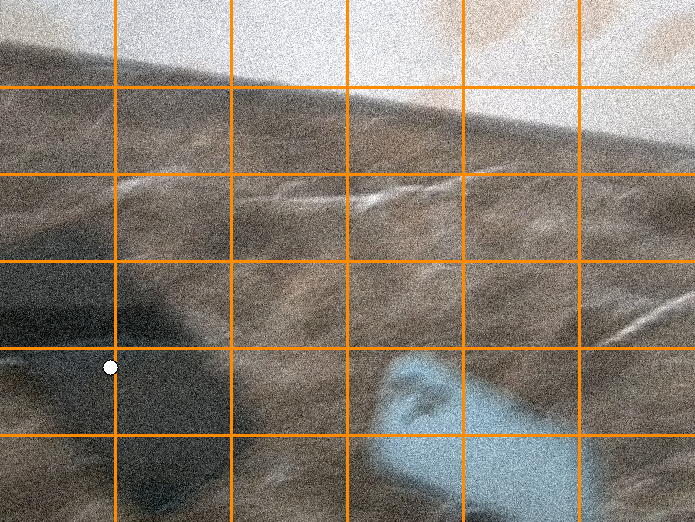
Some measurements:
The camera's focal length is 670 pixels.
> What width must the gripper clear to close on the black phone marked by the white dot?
0.074m
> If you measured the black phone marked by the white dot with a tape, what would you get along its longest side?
0.150m
